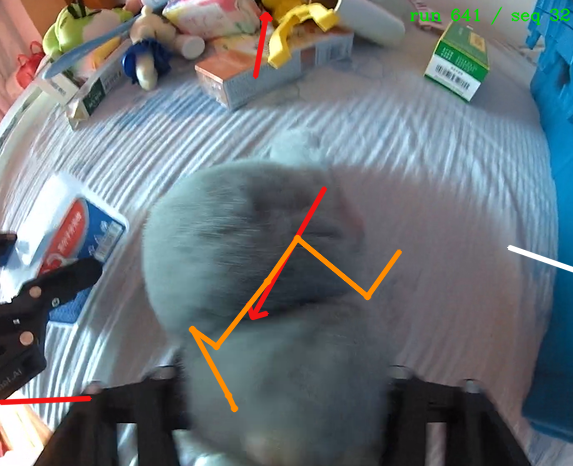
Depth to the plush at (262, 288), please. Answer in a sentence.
I'd estimate 7.2 cm.
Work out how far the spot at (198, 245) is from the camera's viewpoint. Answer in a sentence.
The spot at (198, 245) sits about 7.4 cm away.
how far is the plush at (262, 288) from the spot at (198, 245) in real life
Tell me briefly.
Close to 2.3 cm.
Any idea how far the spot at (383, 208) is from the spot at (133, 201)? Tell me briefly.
Just about 15.6 cm.
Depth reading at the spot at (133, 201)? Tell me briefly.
Around 14.8 cm.
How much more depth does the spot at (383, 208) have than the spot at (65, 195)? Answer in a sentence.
It's 4.6 cm deeper.
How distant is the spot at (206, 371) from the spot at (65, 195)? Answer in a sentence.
My estimate is 10.9 cm.
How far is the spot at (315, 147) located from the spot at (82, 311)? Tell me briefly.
About 18.1 cm apart.
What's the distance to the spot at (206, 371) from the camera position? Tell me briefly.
Roughly 6.3 cm from the viewpoint.
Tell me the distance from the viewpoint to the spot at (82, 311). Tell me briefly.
12.0 cm, roughly.
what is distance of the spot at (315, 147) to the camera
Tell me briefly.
Depth: 15.3 cm.
